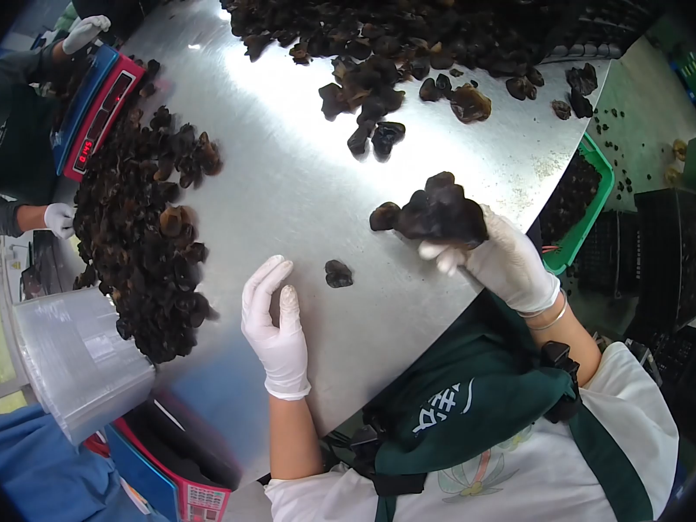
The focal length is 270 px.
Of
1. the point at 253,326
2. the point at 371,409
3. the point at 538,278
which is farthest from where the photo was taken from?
the point at 371,409

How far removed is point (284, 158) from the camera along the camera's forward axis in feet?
0.996

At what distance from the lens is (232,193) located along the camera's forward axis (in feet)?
1.055

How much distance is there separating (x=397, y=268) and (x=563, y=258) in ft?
2.857

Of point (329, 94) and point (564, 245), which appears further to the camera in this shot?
point (564, 245)

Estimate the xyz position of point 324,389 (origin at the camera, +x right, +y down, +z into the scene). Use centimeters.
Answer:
(-3.1, 16.6, 31.7)

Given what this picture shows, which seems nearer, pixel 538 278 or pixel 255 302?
pixel 538 278

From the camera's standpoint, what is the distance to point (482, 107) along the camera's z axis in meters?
0.242

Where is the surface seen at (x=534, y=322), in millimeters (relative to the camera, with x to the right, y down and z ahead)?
(196, 64, 226)

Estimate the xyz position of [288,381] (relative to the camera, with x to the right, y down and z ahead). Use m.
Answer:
(-0.066, 0.133, 0.269)

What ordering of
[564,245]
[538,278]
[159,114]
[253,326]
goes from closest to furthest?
1. [538,278]
2. [253,326]
3. [159,114]
4. [564,245]

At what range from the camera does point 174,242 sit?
1.061 feet

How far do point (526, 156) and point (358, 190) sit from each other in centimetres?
21.5

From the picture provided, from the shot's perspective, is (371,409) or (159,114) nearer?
(159,114)

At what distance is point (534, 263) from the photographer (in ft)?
0.621

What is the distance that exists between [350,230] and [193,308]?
244 mm

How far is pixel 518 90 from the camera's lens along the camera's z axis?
0.778ft

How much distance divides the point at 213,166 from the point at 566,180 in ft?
3.750

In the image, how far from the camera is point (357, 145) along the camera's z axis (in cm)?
28.0

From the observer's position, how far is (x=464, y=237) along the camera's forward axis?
20.5 cm

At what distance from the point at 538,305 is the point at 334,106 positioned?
0.309m

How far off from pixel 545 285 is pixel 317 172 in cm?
27.1

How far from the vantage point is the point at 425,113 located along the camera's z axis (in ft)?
0.899
